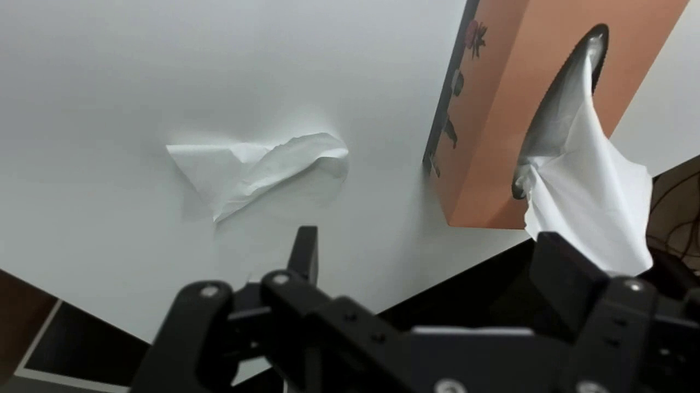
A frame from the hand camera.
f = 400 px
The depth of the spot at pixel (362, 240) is 57.2 centimetres.
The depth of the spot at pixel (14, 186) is 46.8 centimetres.
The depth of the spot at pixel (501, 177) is 35.6 centimetres.
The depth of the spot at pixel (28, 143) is 43.9 centimetres.
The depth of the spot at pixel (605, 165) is 27.7 centimetres.
